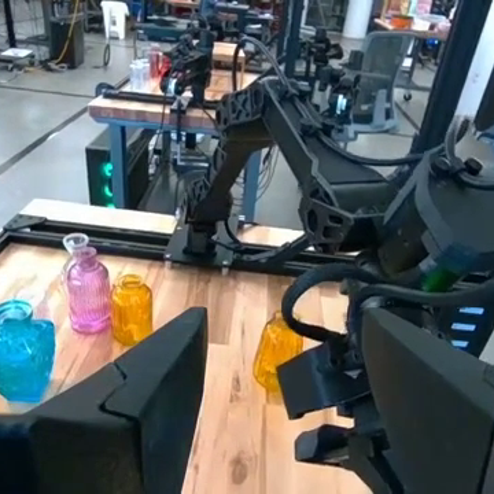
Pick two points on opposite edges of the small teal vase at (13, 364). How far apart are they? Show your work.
Real size ≈ 12.4 cm
Opposite edges: (9, 399), (23, 301)
Apparent size = √((23 − 9)² + (399 − 301)²) = 99 px
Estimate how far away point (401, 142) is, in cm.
436.6
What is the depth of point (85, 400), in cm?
6.1
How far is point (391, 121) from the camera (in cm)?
333.6
